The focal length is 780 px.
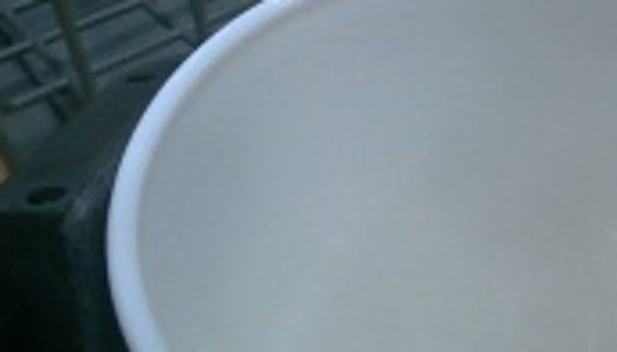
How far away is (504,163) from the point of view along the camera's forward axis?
0.107 meters

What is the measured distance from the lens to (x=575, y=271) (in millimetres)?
111

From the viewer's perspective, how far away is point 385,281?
0.112 meters

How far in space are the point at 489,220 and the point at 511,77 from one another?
24 millimetres

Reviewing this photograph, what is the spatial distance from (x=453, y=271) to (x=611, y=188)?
0.089 ft

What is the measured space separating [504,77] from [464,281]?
34 mm

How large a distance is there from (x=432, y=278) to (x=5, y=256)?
2.41 inches

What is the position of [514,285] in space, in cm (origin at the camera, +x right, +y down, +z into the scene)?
(3.1, 1.6, 11.7)

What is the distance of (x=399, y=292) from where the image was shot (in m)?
0.114

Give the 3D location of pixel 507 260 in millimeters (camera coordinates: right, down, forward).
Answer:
(30, 13, 115)

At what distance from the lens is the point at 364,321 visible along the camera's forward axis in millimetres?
112

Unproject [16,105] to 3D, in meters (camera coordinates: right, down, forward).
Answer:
(-0.059, -0.015, 0.170)

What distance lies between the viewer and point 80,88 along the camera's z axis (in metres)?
0.170

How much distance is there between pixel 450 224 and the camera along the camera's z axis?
0.112 metres

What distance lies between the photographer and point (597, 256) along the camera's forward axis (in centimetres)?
10.7

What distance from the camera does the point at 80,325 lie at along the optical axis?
0.248 ft
